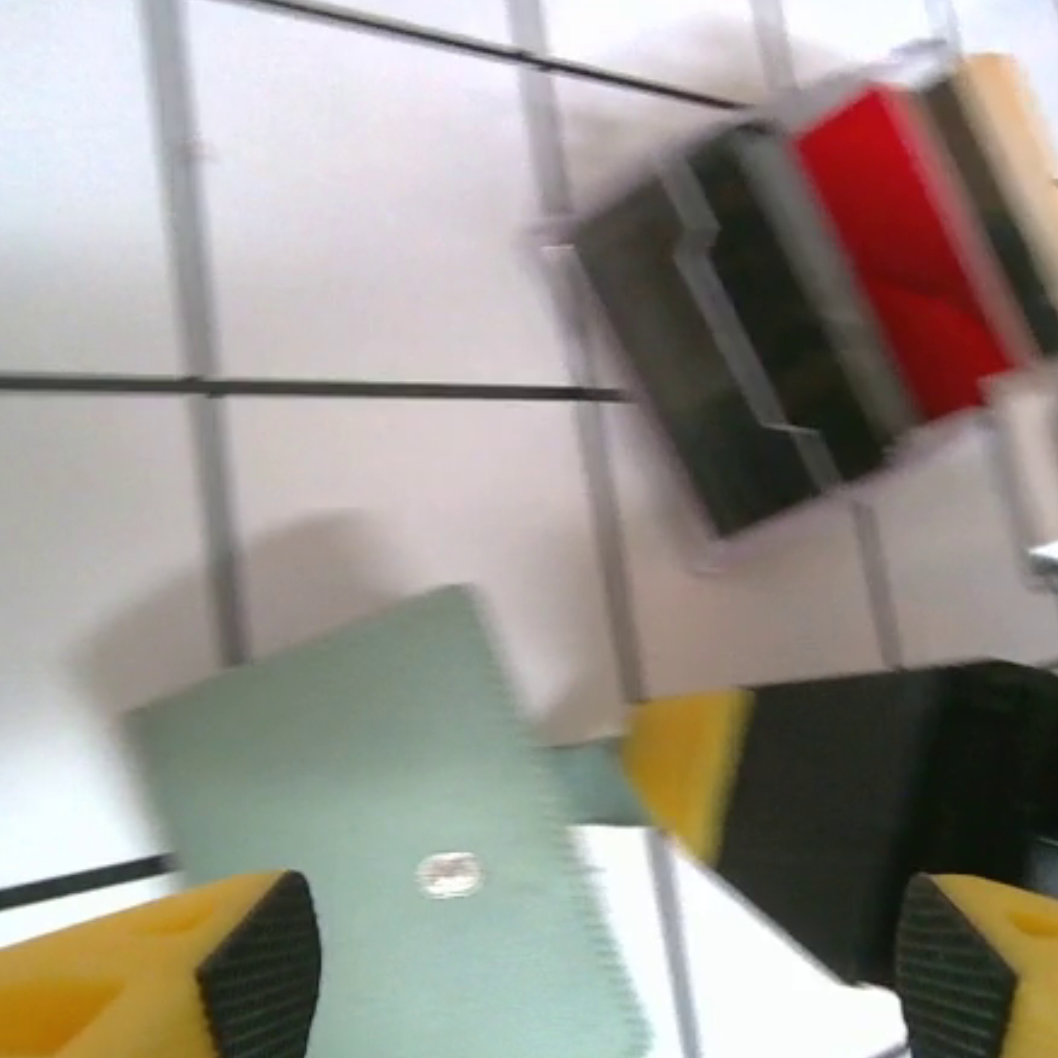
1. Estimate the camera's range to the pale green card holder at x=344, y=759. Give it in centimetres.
It's roughly 19.1 centimetres from the lens.
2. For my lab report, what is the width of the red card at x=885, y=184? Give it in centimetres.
It measures about 3.2 centimetres.
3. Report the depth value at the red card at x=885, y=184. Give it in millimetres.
Somewhere near 249 millimetres.
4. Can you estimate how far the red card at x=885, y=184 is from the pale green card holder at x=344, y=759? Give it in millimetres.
That's roughly 196 millimetres.
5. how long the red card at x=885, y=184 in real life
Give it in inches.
It comes to about 3.2 inches.
